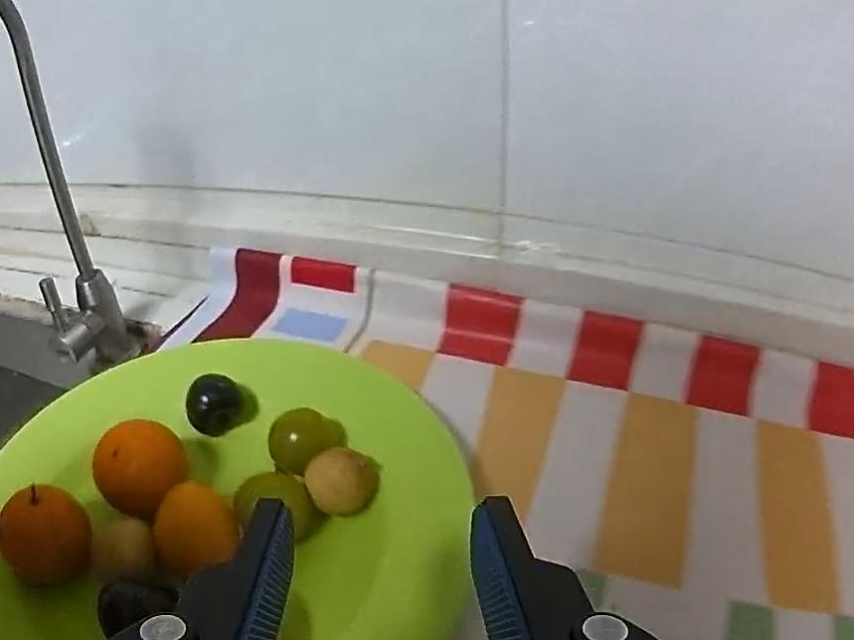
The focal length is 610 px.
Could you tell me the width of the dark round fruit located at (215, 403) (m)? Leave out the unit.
0.028
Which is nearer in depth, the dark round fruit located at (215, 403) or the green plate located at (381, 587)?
green plate
